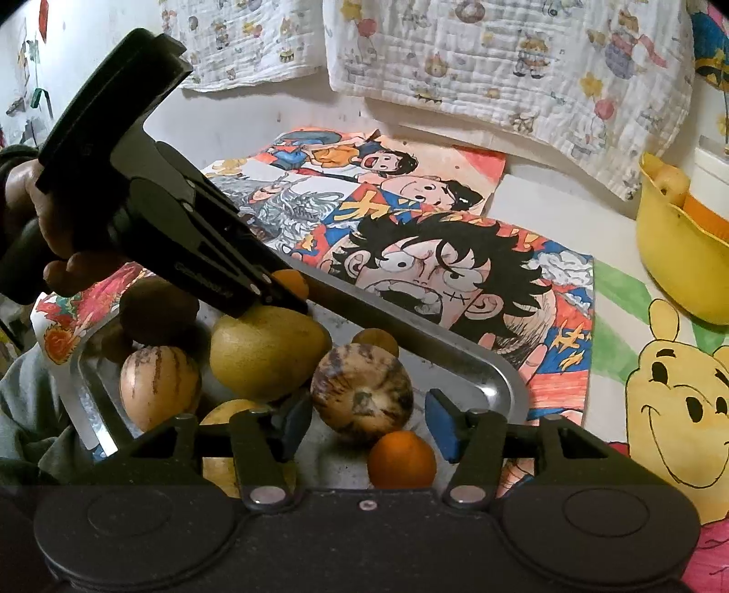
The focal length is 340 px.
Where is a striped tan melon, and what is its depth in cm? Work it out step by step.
Location: (362, 392)
Endpoints: (341, 344), (381, 436)
Size in pixels = sqrt((381 - 341)^2 + (436 - 344)^2) = 100 px
Actual size ≈ 4.4 cm
Distance from the camera = focal length * actual size / size in pixels = 340 * 4.4 / 100 = 15.0 cm
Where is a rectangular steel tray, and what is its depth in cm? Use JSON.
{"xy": [496, 379], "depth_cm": 19.2}
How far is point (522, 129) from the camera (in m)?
0.343
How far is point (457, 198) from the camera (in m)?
0.366
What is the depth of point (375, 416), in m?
0.139
